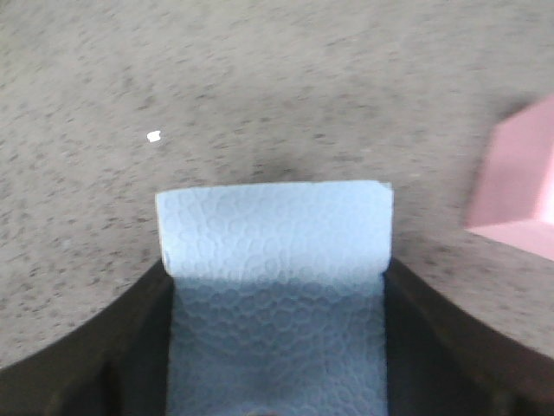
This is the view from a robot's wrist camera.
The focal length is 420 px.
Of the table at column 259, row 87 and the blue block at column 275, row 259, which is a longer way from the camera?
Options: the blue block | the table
the table

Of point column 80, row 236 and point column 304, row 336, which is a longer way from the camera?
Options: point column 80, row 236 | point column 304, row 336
point column 80, row 236

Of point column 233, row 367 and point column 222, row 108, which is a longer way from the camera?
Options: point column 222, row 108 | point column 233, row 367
point column 222, row 108

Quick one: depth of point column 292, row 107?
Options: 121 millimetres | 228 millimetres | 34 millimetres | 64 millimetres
228 millimetres

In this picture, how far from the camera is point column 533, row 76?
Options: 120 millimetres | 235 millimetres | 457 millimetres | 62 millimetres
235 millimetres

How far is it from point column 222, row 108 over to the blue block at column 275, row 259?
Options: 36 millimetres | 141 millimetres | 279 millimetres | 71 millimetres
141 millimetres

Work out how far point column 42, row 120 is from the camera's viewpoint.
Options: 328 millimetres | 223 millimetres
223 millimetres

